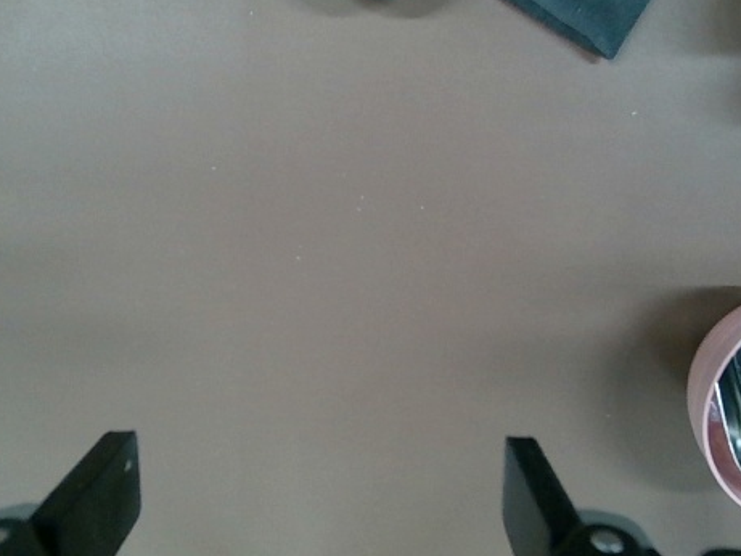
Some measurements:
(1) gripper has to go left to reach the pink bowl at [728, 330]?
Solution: No
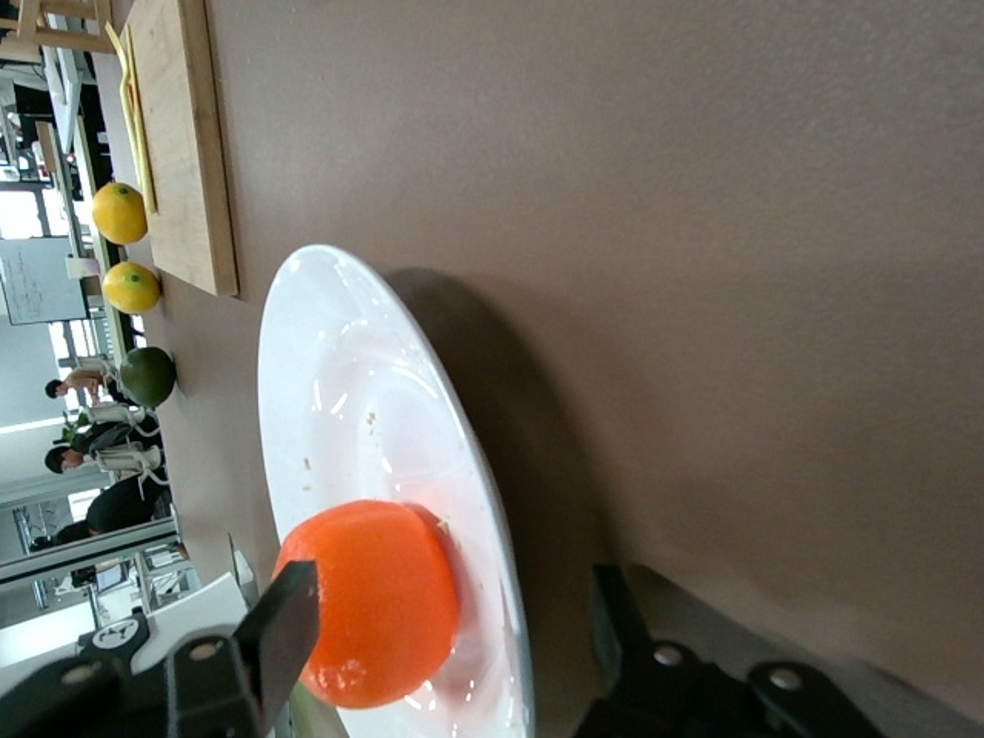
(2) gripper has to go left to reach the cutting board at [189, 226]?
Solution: Yes
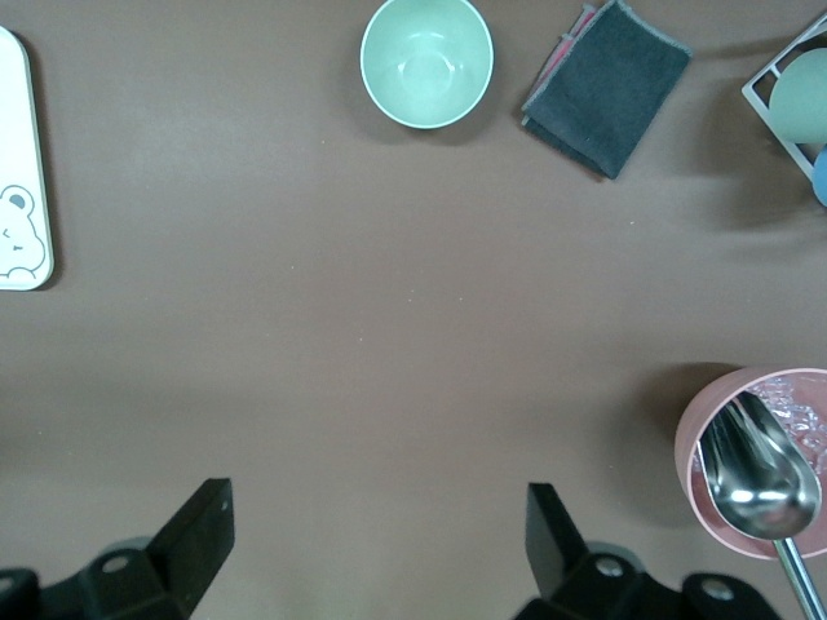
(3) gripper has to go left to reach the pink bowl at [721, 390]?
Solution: No
